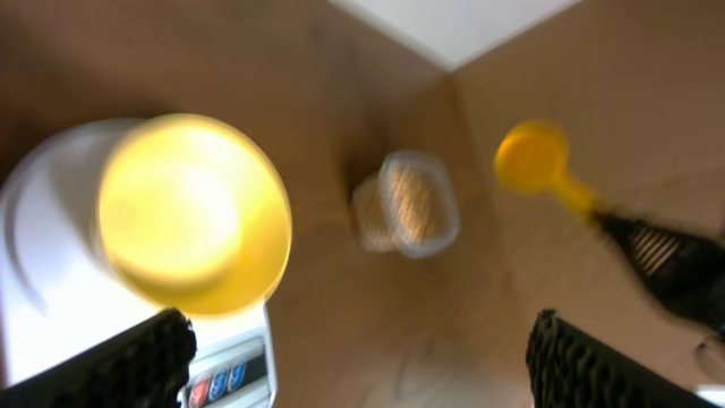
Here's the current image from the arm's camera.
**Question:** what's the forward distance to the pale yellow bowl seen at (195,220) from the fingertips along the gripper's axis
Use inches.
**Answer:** ~5.7 inches.

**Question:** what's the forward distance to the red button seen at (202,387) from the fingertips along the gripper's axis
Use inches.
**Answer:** ~3.7 inches.

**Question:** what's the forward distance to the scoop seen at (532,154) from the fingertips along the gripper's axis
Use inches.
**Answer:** ~11.4 inches.

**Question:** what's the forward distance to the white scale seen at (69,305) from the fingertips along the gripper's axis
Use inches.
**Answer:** ~3.0 inches.

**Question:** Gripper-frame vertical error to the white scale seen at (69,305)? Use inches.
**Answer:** 2.3 inches down.

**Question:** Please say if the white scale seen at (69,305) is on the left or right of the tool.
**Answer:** Left.

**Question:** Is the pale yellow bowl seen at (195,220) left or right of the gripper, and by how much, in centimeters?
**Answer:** 11.3 centimeters left.

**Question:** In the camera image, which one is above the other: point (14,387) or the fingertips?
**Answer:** The fingertips.

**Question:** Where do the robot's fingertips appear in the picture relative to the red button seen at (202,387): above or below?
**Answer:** Above.

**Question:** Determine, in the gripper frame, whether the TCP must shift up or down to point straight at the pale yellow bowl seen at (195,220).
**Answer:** Down.

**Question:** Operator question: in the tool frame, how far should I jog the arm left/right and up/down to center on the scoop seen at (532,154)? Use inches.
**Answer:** 6.7 inches right; 1.9 inches down.

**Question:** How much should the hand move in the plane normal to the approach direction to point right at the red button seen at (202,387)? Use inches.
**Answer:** 4.3 inches left; 5.7 inches down.

